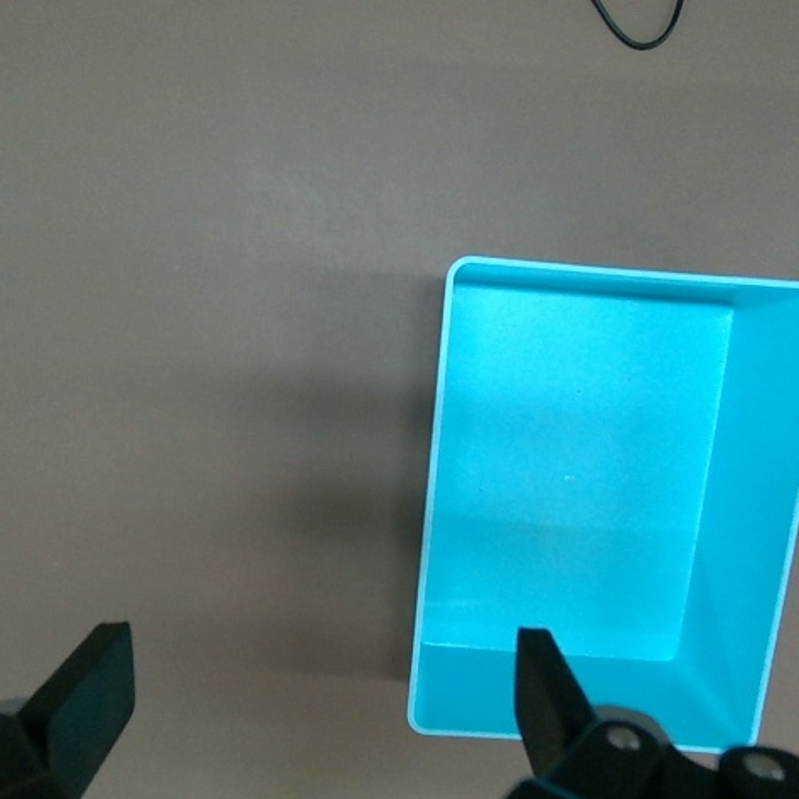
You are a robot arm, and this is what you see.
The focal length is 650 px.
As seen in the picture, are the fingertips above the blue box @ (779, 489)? No.
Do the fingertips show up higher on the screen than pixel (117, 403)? No.
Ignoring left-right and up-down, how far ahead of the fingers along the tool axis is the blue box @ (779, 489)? 26 centimetres.
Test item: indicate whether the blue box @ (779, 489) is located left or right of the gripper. Right.
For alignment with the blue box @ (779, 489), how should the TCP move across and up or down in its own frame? 28 centimetres right, 3 centimetres down.
